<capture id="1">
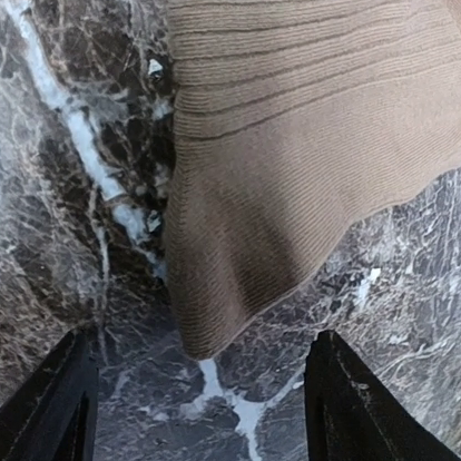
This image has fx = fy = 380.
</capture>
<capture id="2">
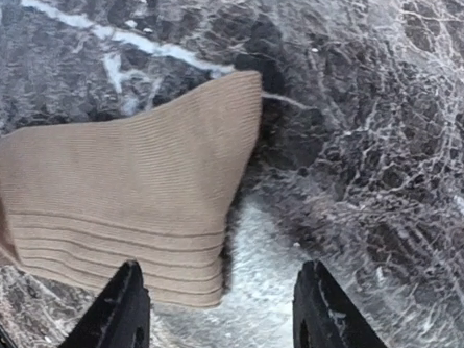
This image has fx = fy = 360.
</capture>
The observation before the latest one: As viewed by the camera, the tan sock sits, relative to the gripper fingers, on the right.
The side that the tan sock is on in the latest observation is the left.
